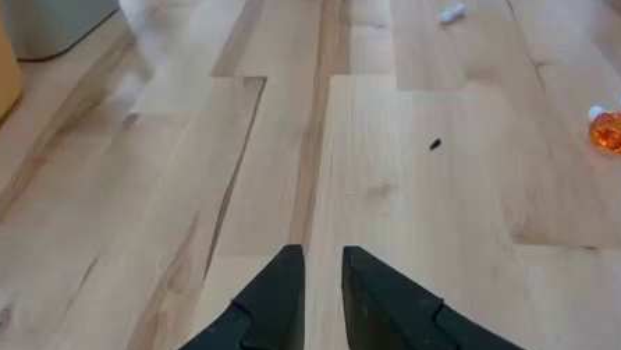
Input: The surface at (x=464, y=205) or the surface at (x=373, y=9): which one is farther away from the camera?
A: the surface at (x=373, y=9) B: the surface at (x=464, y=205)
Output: A
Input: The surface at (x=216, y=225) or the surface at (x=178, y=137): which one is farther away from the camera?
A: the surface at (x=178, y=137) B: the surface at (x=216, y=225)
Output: A
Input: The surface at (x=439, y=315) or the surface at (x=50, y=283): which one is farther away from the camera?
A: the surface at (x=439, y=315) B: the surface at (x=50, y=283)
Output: B
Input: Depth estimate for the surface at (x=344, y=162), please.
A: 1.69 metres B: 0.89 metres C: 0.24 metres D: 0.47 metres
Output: C
